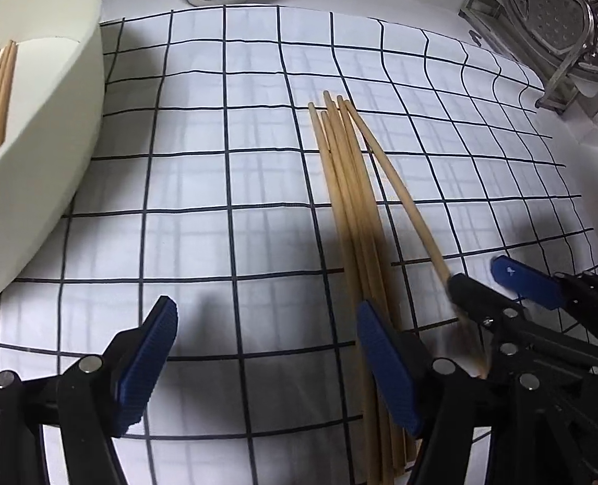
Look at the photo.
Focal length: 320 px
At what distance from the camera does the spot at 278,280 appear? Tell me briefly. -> The spot at 278,280 is at a depth of 16.1 cm.
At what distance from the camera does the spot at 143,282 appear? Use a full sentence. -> The distance between the camera and the spot at 143,282 comes out to 14.6 cm.
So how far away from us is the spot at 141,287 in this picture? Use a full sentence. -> The distance from the camera to the spot at 141,287 is 14.5 cm.
